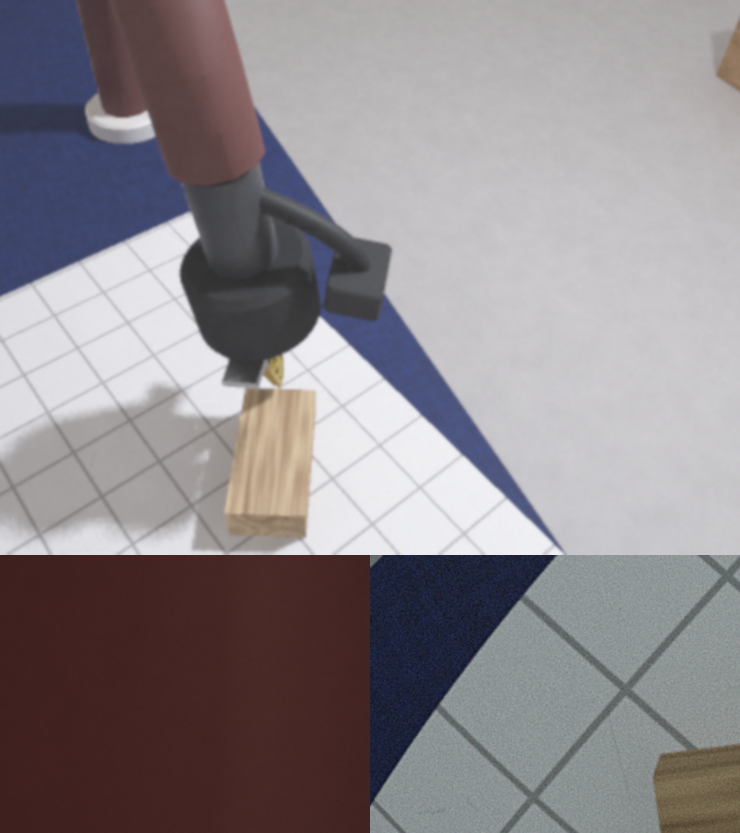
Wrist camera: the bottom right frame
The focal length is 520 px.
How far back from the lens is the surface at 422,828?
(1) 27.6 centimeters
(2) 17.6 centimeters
(2) 17.6 centimeters
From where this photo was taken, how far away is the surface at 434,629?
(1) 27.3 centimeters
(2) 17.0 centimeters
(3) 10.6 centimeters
(2) 17.0 centimeters
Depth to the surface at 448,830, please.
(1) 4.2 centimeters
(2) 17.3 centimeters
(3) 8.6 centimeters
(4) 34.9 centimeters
(2) 17.3 centimeters
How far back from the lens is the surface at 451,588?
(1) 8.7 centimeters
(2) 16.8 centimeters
(2) 16.8 centimeters
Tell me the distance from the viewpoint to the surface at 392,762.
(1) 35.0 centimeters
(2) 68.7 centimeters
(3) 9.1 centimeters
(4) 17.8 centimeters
(4) 17.8 centimeters
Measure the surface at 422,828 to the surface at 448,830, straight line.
1.1 centimeters
